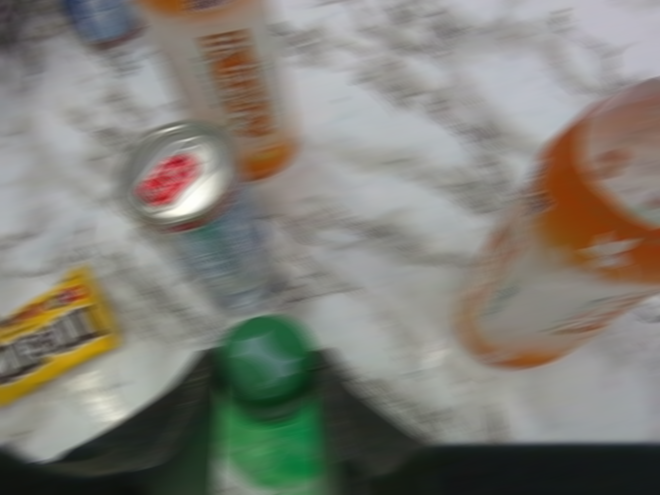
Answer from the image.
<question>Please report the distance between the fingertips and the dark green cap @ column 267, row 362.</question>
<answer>0.4 inches</answer>
